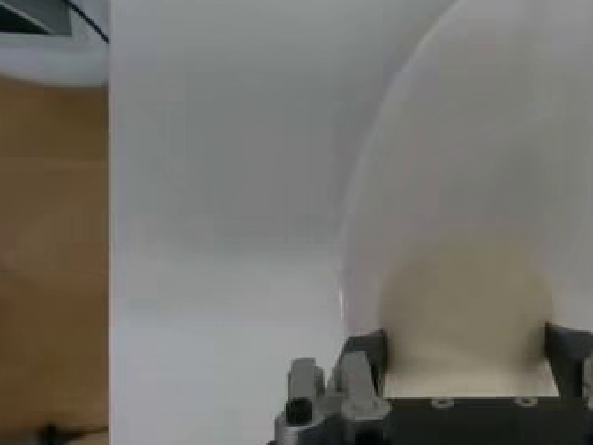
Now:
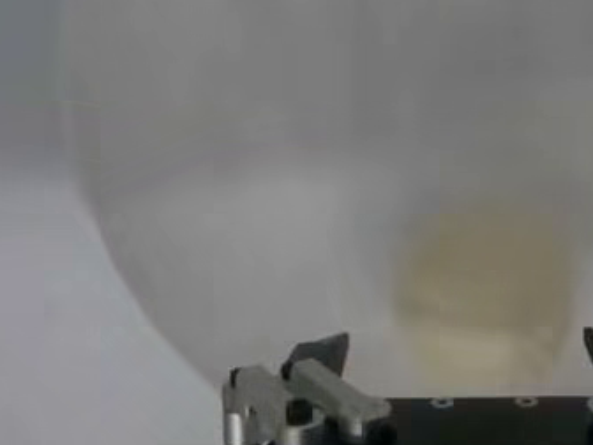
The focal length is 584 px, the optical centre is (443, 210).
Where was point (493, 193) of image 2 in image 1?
out of view
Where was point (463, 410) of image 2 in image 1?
on the gripper
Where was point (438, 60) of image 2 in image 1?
out of view
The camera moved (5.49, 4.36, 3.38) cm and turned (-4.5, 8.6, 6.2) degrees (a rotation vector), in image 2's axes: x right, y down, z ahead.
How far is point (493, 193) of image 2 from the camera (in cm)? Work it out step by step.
Same point in image 1: out of view, so can't triangulate
Depth by eye ≈ 25.8 cm
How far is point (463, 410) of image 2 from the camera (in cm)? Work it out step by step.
Same point in image 1: it moves with the camera, so can't triangulate
Depth by eye ≈ 16.4 cm
